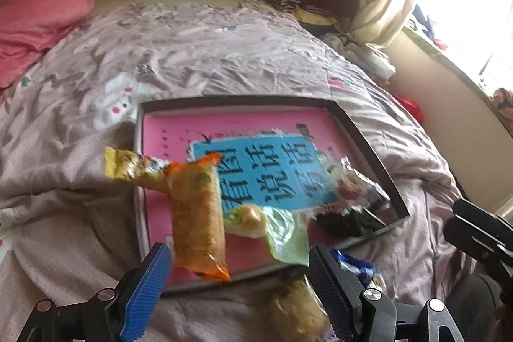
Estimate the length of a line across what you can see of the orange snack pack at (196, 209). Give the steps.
Real size ≈ 9.1 cm
Endpoints: (193, 162), (202, 277)
Size in the image = √((202 - 193)² + (277 - 162)²) = 115 px
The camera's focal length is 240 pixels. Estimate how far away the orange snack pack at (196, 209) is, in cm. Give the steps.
Depth = focal length × real size / size in the image = 240 × 9.1 / 115 = 19.0 cm
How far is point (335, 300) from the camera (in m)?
0.077
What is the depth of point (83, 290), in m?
0.146
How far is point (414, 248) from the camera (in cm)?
25.0
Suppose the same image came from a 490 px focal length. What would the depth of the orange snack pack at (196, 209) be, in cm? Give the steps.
Depth = focal length × real size / size in the image = 490 × 9.1 / 115 = 38.8 cm
